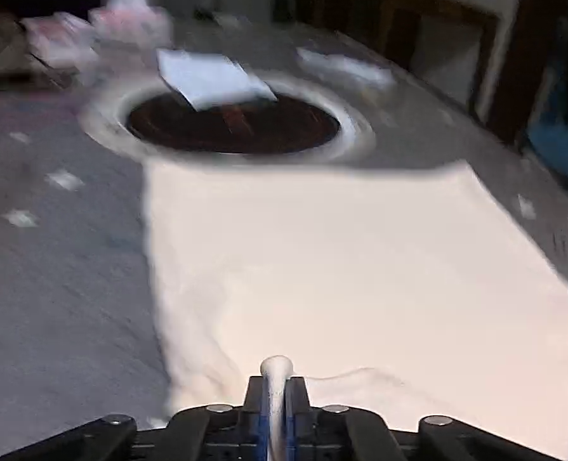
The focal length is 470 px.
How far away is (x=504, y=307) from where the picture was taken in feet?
0.89

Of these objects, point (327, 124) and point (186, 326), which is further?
point (327, 124)

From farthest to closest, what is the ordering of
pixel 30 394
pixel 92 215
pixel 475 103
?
pixel 475 103 → pixel 92 215 → pixel 30 394

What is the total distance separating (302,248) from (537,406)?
16.7cm

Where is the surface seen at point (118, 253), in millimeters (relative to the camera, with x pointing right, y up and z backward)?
(-101, -13, -276)

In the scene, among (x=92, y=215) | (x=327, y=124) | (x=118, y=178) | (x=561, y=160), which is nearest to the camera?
(x=92, y=215)

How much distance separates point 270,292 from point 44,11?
478.8 cm

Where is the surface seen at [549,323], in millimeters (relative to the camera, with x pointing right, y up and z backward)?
(170, -56, -263)

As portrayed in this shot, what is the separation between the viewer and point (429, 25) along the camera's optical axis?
9.224 feet

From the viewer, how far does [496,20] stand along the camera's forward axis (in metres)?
2.22

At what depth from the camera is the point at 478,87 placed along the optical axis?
2482 mm

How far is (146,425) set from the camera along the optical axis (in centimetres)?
18.2

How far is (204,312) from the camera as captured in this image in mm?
236

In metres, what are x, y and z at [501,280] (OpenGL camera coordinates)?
(0.147, -0.032, -0.295)

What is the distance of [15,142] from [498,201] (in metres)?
0.46

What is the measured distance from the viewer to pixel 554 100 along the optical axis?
2.45m

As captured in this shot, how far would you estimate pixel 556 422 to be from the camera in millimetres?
198

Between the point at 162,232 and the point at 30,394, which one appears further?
the point at 162,232

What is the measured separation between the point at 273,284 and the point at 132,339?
83 mm

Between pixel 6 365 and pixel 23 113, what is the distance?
366 mm

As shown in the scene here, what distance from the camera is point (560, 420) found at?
0.654 ft

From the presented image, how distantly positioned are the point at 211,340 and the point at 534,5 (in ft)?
8.46

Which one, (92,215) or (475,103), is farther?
(475,103)
